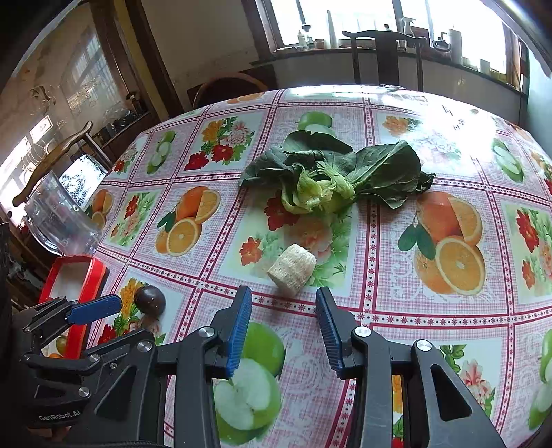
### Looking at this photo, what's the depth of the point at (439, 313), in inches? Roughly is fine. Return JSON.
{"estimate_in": 4}

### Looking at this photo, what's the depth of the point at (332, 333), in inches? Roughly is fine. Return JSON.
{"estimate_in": 3}

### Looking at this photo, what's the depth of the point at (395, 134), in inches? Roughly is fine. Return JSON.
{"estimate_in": 7}

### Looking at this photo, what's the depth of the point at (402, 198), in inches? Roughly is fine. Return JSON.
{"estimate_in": 6}

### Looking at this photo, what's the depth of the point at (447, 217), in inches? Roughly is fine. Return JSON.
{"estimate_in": 5}

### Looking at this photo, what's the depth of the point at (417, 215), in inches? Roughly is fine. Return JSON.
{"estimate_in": 6}

